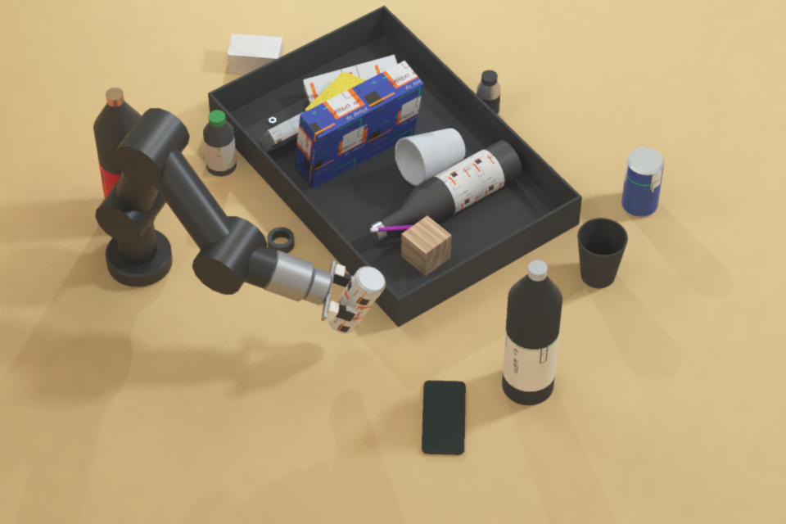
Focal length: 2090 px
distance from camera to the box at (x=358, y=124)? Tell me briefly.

It's 372 cm away.

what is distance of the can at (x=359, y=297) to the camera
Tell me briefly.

About 343 cm from the camera.

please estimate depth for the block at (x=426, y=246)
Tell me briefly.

Looks like 364 cm.

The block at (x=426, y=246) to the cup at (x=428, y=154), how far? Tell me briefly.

18 cm or so.

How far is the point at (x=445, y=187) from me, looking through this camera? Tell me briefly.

The camera is 371 cm from the point at (x=445, y=187).

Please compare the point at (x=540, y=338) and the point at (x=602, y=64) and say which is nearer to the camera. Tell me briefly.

That's the point at (x=540, y=338).

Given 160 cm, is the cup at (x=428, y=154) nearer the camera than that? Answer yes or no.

No.

